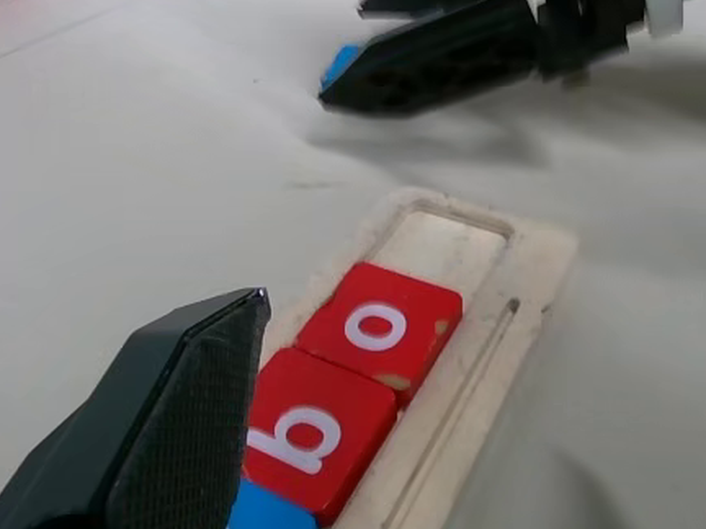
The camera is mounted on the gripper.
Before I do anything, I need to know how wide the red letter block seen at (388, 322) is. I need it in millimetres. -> 31
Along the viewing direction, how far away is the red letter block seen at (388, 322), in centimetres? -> 16.0
